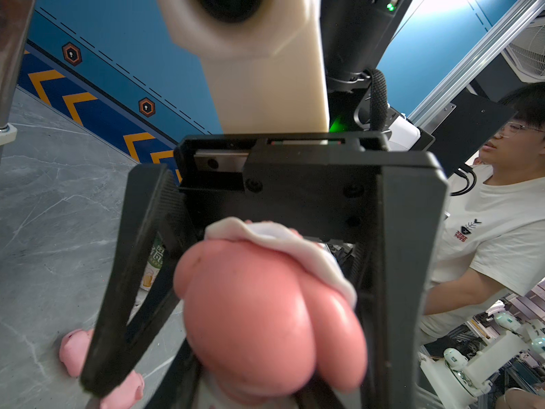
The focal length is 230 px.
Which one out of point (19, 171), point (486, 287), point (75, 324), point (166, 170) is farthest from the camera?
point (486, 287)

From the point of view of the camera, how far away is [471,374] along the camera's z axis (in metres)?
0.78

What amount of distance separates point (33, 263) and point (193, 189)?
313mm

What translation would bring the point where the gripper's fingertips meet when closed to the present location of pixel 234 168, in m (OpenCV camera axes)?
(-0.007, -0.066, 0.020)

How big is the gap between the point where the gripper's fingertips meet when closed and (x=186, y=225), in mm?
57

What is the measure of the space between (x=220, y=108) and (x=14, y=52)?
0.34 m

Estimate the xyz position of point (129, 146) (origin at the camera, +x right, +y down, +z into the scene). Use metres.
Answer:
(-0.412, -0.157, 0.607)

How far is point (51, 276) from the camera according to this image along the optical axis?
265 mm

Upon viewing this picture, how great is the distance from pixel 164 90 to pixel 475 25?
76.2 centimetres

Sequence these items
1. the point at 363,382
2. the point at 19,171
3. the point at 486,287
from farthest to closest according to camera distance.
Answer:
the point at 486,287
the point at 19,171
the point at 363,382

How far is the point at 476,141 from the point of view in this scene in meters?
0.69

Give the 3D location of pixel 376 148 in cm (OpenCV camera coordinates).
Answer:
(4.4, -2.3, 10.4)

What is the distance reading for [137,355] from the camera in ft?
0.28

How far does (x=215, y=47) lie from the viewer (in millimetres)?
67

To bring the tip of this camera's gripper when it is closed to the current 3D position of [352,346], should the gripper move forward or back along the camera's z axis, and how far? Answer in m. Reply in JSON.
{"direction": "back", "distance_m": 0.034}

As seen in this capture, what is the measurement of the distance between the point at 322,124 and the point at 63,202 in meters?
0.44

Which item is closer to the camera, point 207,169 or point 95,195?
point 207,169

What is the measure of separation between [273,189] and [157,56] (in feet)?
2.01

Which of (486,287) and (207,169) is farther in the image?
(486,287)

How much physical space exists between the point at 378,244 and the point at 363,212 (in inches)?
1.03

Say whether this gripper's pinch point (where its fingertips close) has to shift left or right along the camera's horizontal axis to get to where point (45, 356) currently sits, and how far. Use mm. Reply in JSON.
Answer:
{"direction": "left", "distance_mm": 228}

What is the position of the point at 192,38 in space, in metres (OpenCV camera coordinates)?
(-0.024, -0.046, 0.065)

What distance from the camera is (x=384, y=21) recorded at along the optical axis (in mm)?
131

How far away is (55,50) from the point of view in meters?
0.48

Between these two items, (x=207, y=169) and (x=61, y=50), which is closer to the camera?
(x=207, y=169)

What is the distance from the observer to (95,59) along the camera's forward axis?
506 millimetres

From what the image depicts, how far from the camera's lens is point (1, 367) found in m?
0.19
